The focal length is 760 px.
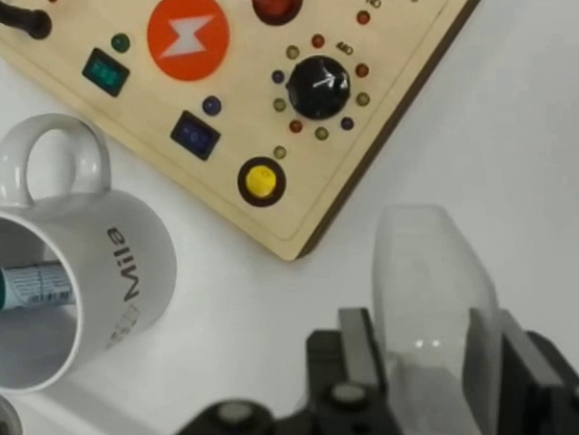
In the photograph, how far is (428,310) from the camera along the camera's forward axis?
0.159 metres

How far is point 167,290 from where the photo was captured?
396 millimetres

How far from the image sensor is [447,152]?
356mm

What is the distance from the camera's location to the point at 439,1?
1.056 feet

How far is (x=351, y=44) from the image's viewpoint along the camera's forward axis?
33.4cm

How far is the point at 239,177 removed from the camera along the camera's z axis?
353 mm

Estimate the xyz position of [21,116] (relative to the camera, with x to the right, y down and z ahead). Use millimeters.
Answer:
(-146, -55, 418)

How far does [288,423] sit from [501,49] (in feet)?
0.858

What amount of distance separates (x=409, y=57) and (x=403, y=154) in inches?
2.00

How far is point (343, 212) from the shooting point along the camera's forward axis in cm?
37.4

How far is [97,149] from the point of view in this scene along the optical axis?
0.391 metres

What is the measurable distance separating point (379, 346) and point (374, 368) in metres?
0.012

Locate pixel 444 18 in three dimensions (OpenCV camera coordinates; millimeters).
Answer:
(64, -81, 322)

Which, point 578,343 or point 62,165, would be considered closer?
point 578,343

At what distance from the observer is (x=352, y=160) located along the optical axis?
0.338 metres

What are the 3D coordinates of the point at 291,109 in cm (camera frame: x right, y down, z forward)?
(0.1, -4.8, 34.5)

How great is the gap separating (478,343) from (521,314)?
214 millimetres

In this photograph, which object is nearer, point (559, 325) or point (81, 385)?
point (559, 325)

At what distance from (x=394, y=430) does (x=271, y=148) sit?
9.62 inches

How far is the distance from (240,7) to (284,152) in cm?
6.6
